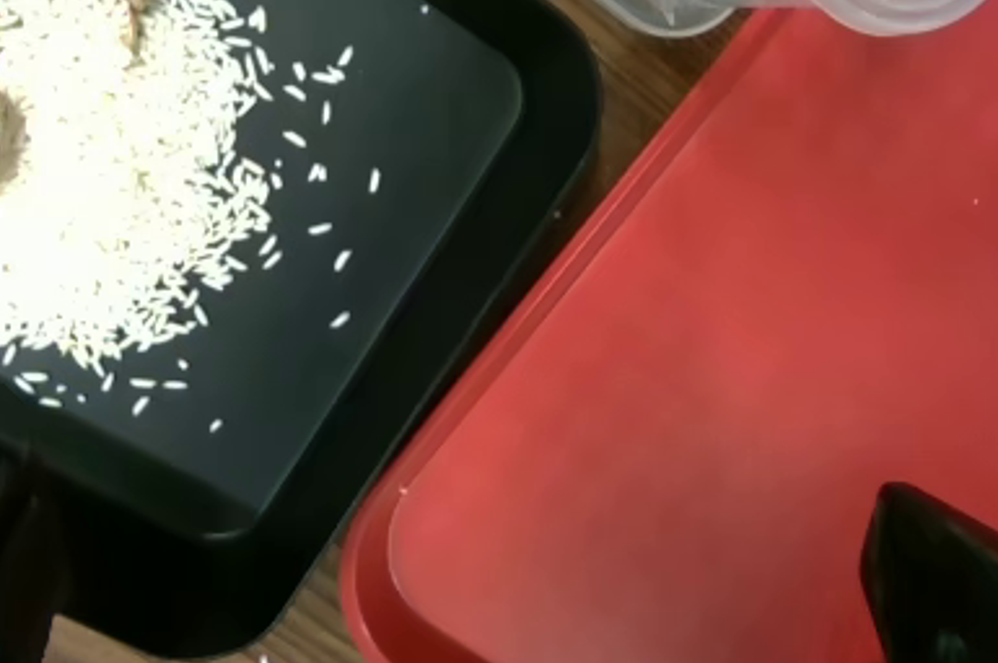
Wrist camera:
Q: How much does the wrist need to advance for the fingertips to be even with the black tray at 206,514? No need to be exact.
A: 11 cm
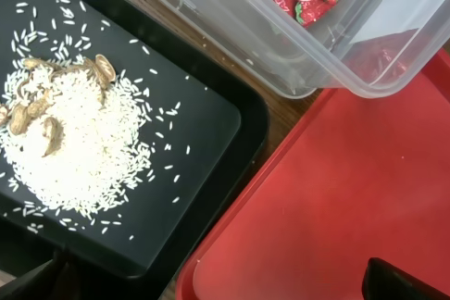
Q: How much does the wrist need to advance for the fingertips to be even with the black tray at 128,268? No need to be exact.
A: 11 cm
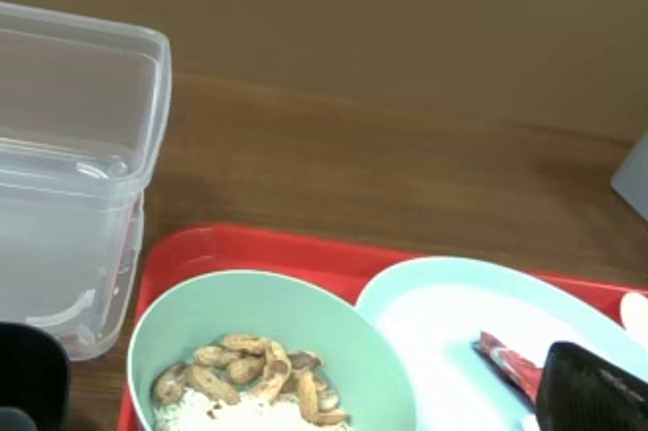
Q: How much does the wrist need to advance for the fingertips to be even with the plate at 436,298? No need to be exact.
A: 23 cm
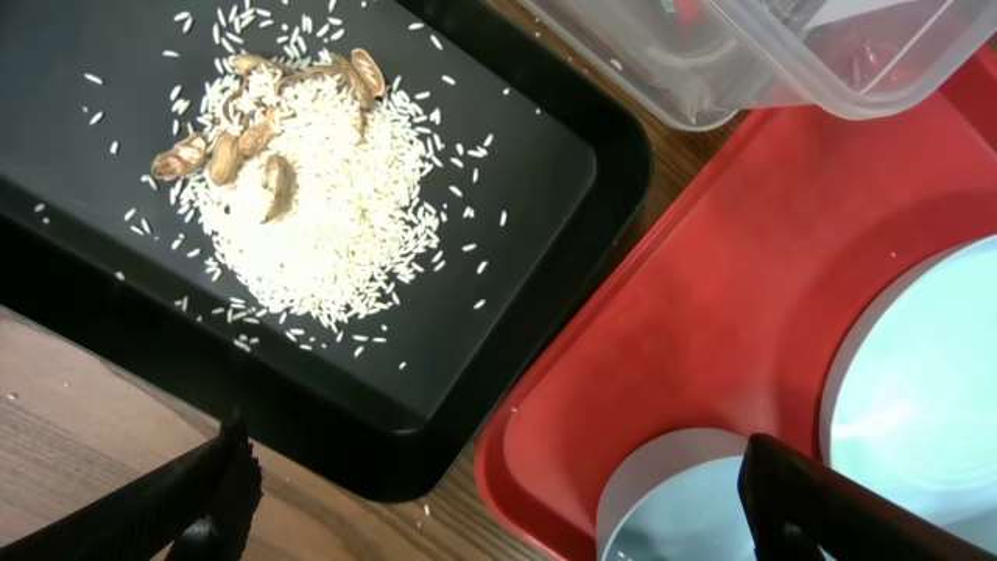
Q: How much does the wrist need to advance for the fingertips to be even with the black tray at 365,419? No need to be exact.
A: 12 cm
